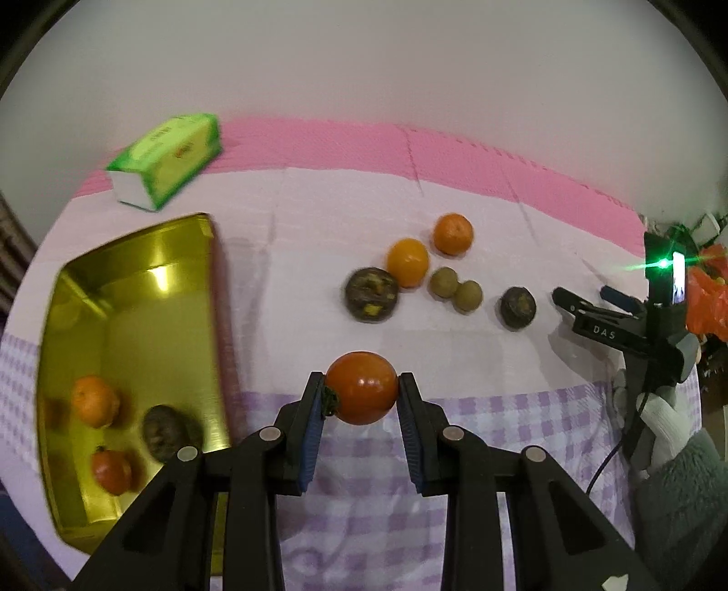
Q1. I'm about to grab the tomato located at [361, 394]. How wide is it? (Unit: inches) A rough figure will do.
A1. About 1 inch across.

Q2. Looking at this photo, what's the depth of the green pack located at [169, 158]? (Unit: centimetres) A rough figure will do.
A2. It's 22 centimetres away.

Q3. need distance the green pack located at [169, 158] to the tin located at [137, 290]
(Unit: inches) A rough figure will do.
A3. Close to 6 inches.

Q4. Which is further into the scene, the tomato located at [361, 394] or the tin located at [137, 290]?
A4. That would be the tin.

